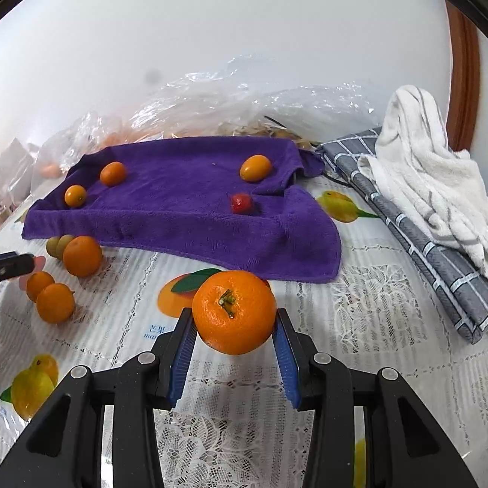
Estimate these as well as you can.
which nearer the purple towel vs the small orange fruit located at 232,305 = The small orange fruit
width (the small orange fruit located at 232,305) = 3.8 cm
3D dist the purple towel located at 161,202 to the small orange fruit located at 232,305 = 19.6 cm
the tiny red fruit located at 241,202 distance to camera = 21.3 cm
